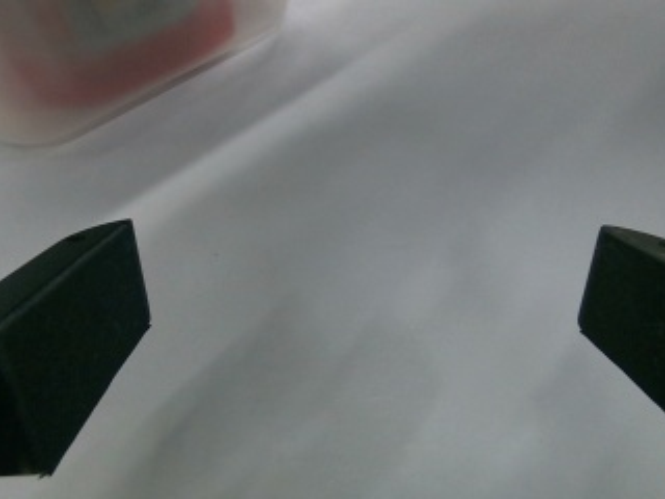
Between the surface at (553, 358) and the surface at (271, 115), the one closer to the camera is the surface at (553, 358).
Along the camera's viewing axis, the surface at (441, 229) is 14.9 centimetres out.
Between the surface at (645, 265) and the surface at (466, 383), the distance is 6.5 centimetres.
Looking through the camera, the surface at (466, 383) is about 12.5 centimetres away.
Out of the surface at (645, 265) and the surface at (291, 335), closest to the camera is the surface at (645, 265).
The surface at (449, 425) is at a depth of 11.9 centimetres.
